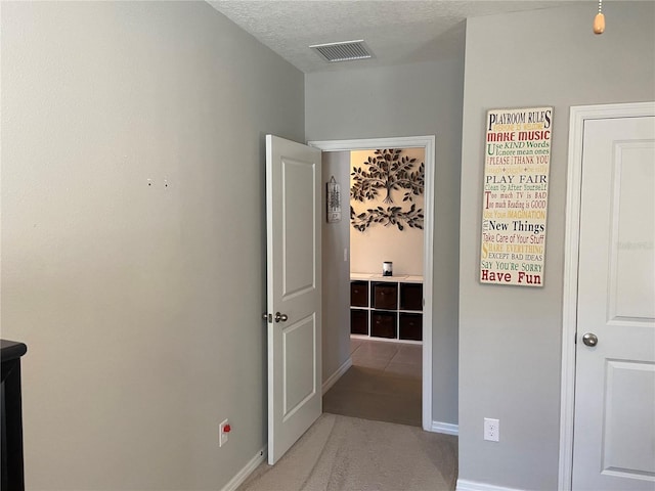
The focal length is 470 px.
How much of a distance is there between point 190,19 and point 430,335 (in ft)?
8.01

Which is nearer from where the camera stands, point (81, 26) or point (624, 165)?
point (81, 26)

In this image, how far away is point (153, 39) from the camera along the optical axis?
1.91m

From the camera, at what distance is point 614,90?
2227 millimetres

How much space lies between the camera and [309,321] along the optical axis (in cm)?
331

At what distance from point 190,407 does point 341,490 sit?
1.02 metres

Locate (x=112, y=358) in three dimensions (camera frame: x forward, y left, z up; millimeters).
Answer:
(1741, 805, -423)

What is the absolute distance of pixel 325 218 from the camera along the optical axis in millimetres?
4086

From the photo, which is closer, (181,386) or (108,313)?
(108,313)

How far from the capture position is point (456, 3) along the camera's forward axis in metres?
2.26

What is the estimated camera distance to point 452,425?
3295 mm

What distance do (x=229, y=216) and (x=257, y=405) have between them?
3.90 feet

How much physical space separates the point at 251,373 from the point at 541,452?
64.4 inches

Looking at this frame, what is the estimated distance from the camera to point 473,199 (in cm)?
248

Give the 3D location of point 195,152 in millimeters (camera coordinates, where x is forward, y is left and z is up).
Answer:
(2203, 622, 438)

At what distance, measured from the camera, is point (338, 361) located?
443cm

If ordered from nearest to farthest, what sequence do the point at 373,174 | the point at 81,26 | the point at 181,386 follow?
1. the point at 81,26
2. the point at 181,386
3. the point at 373,174

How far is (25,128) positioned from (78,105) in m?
0.23

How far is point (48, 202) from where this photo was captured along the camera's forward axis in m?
1.47

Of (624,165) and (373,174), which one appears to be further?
(373,174)

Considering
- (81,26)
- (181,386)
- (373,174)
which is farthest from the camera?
(373,174)

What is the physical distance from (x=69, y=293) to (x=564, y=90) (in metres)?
2.35

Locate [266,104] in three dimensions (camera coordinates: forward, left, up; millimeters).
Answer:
(2885, 377, 872)
